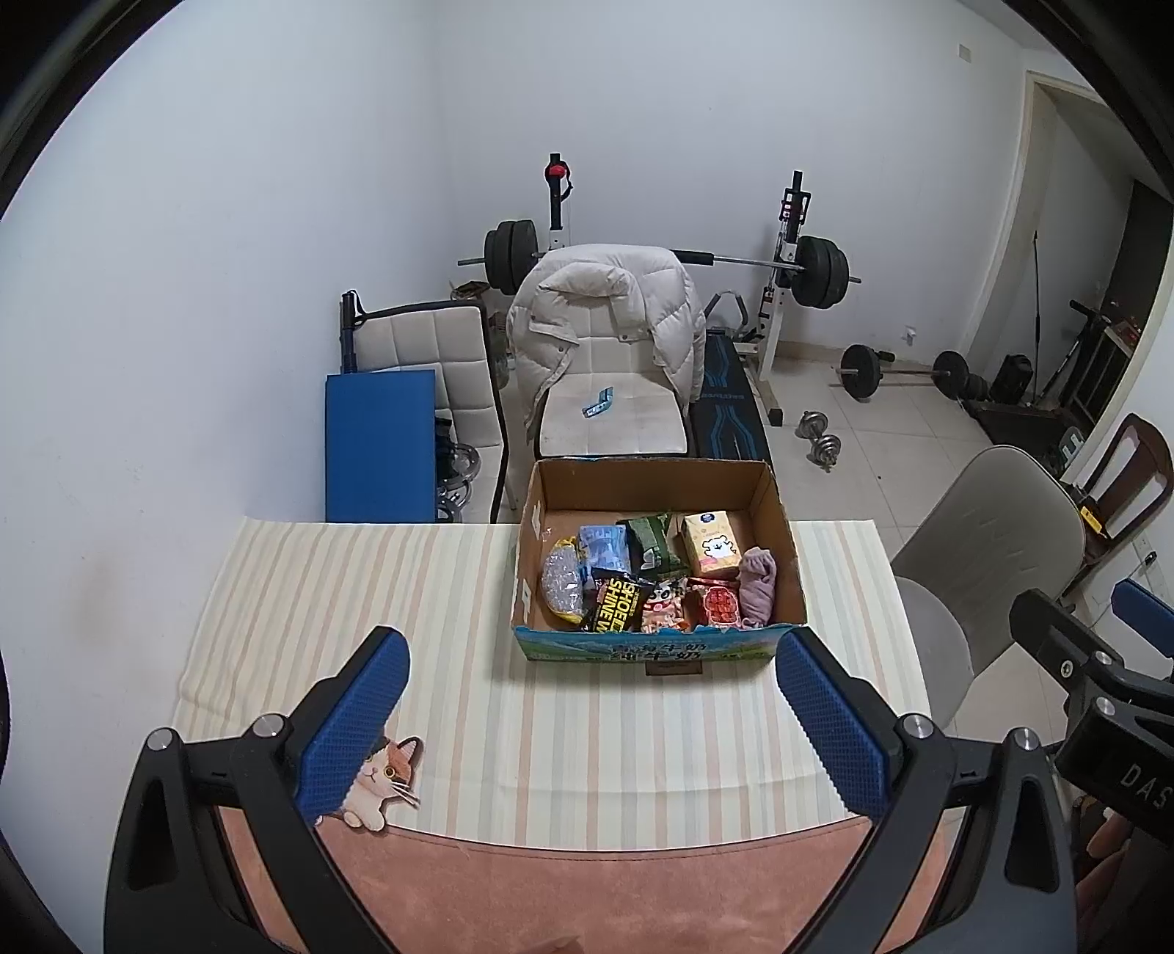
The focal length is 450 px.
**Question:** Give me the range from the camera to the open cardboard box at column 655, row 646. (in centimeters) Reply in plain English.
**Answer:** The open cardboard box at column 655, row 646 lies at roughly 48.4 cm from the camera.

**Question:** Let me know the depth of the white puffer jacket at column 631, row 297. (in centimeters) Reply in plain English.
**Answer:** The camera sees the white puffer jacket at column 631, row 297 at a depth of 125.0 cm.

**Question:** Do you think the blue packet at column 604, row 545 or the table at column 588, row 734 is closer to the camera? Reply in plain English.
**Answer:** The blue packet at column 604, row 545 and the table at column 588, row 734 differ in depth, and the closer of them is the table.

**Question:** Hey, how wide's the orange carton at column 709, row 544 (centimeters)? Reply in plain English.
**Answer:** The real width of the orange carton at column 709, row 544 is roughly 7.0 cm.

